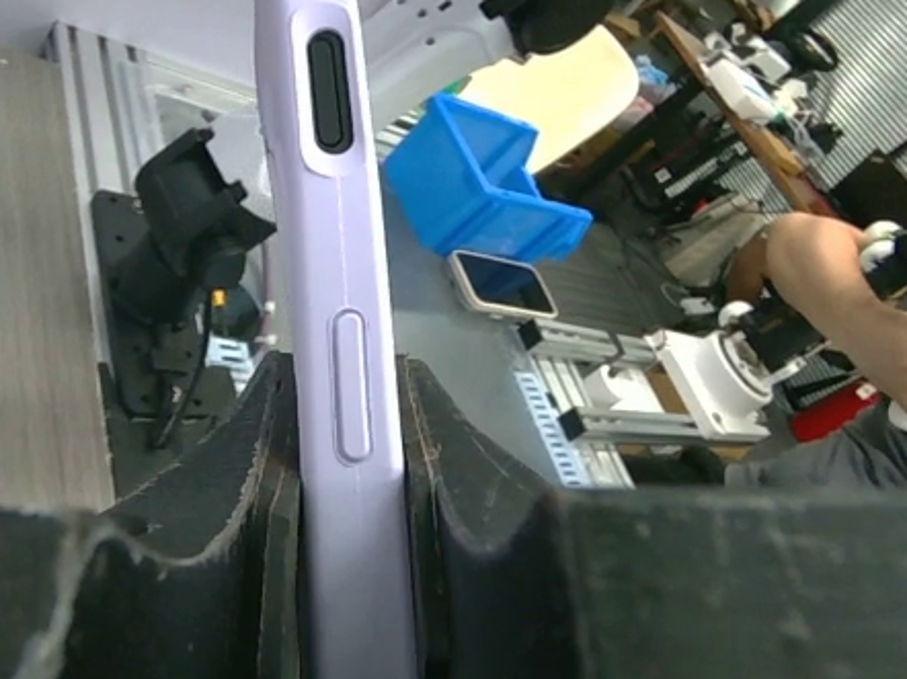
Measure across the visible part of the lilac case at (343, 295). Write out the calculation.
Physical span: about 1.2 cm
Endpoints: (289, 300), (389, 292)
Span in pixels = sqrt((389 - 289)^2 + (300 - 292)^2) = 100 px
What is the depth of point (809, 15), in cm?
405.2
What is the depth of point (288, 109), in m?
0.108
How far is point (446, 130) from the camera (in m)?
0.867
